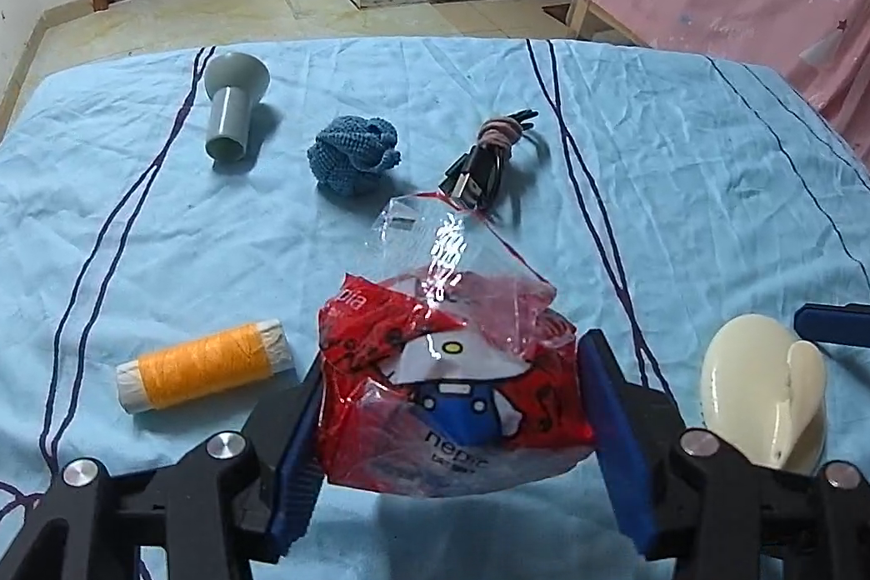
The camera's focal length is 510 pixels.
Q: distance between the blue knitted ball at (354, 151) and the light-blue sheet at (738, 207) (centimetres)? 20.0 cm
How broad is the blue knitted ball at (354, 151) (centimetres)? 3.6 cm
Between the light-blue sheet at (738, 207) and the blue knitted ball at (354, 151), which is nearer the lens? The blue knitted ball
